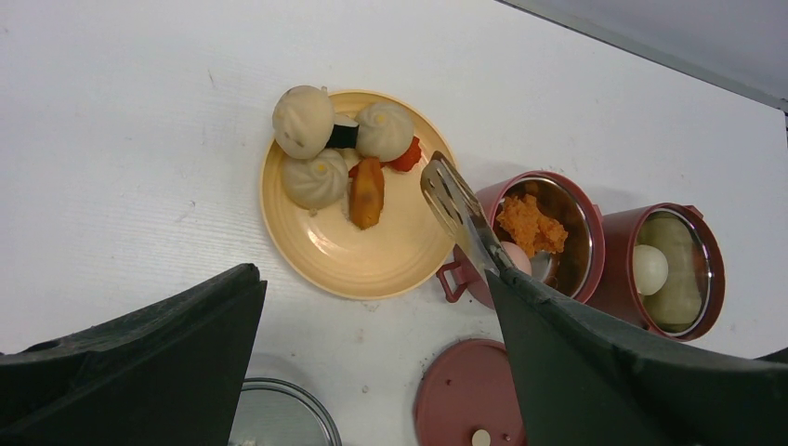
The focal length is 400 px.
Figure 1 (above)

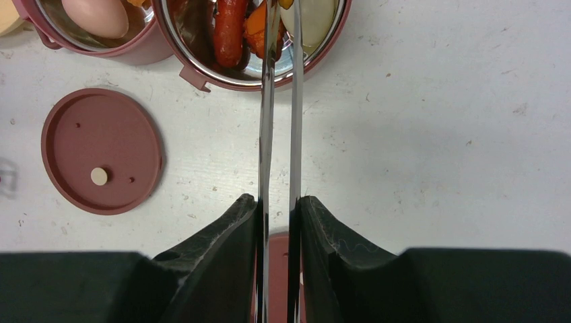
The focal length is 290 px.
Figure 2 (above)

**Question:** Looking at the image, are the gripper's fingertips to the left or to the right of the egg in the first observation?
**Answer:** Left.

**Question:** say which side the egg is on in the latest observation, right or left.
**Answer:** Left.

